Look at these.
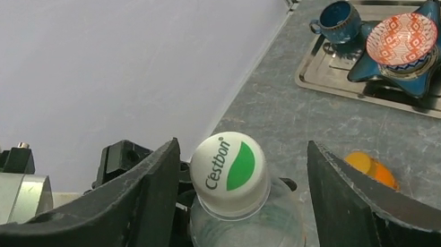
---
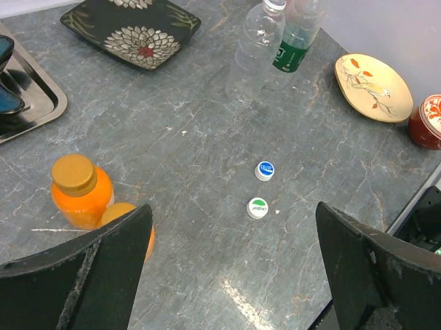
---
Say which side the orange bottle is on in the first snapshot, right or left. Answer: Right
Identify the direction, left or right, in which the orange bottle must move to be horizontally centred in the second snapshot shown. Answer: Right
